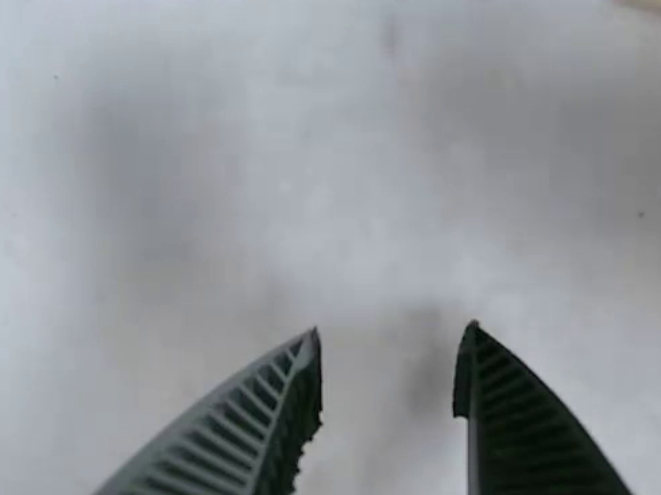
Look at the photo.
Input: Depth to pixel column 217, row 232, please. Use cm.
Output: 19.1cm.
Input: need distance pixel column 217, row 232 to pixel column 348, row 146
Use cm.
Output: 4.9cm.
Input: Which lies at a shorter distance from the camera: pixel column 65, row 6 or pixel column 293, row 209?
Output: Pixel column 293, row 209.
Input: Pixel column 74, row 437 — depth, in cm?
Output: 20.4cm.
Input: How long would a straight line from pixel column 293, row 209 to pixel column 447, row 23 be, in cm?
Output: 6.9cm.
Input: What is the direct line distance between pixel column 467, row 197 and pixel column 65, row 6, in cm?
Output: 15.6cm.
